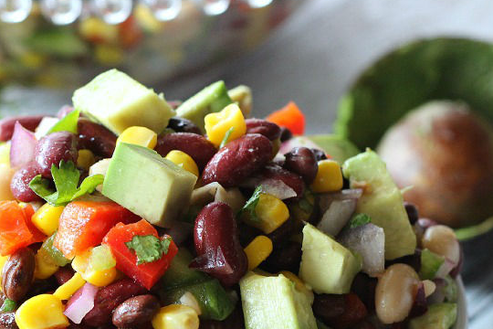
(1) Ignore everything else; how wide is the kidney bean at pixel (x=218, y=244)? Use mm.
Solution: 9 mm
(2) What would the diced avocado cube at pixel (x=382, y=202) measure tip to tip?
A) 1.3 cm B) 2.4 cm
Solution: B
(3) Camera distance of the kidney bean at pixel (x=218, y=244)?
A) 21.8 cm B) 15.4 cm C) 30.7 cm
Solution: C
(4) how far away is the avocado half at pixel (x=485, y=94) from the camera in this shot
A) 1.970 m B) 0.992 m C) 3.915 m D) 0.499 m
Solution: D
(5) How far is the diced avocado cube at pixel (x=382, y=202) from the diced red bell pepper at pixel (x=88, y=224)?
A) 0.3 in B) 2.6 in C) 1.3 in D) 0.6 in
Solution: B
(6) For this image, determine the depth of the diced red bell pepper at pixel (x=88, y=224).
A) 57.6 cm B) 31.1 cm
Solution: B
